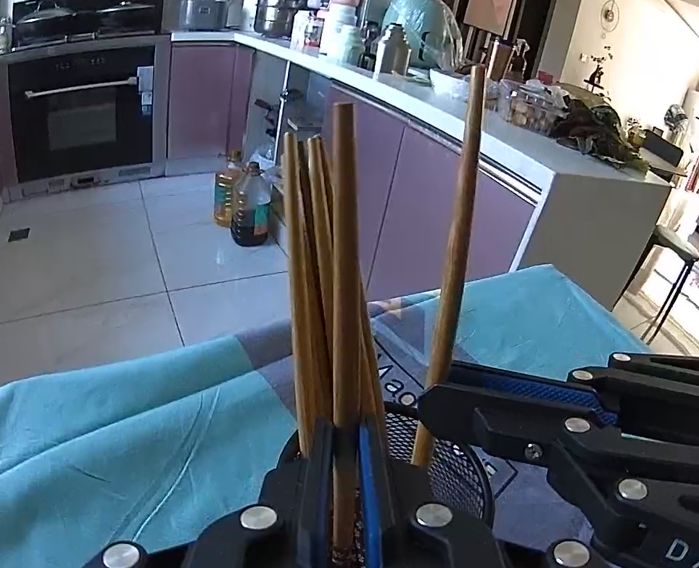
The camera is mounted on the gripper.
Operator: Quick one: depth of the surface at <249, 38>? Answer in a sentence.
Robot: The camera sees the surface at <249, 38> at a depth of 174.0 centimetres.
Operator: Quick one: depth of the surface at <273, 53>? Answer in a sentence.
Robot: The camera sees the surface at <273, 53> at a depth of 154.7 centimetres.
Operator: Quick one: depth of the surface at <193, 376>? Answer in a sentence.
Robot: The camera sees the surface at <193, 376> at a depth of 30.9 centimetres.
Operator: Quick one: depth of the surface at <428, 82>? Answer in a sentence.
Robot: The camera sees the surface at <428, 82> at a depth of 122.2 centimetres.
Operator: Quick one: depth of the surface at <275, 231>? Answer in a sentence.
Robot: The camera sees the surface at <275, 231> at a depth of 182.0 centimetres.
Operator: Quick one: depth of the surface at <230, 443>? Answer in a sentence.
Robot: The camera sees the surface at <230, 443> at a depth of 27.6 centimetres.
